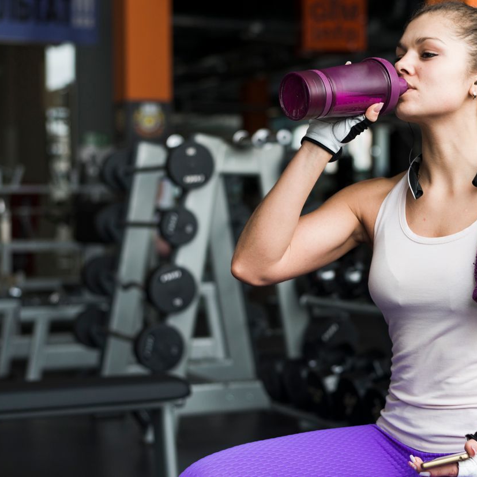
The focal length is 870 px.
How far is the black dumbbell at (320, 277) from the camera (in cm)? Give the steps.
Edge pixels: (329, 263), (329, 296)
True size ≈ 11.7 cm
Apparent size = 296 - 263 = 33 px
Distance = focal length × true size / apparent size = 870 × 11.7 / 33 = 308.5 cm
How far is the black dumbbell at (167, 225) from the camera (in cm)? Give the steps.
Edge pixels: (93, 222), (198, 227)
True size ≈ 38.8 cm
Apparent size = √((198 - 93)² + (227 - 222)²) = 105 px
Distance = focal length × true size / apparent size = 870 × 38.8 / 105 = 321.5 cm
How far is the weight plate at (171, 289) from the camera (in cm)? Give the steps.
Edge pixels: (145, 289), (197, 289)
True size ≈ 18.9 cm
Apparent size = 197 - 145 = 52 px
Distance = focal length × true size / apparent size = 870 × 18.9 / 52 = 316.2 cm
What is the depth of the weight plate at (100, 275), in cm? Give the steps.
Edge pixels: (105, 253), (105, 296)
True size ≈ 21.5 cm
Apparent size = 296 - 253 = 43 px
Distance = focal length × true size / apparent size = 870 × 21.5 / 43 = 435.0 cm
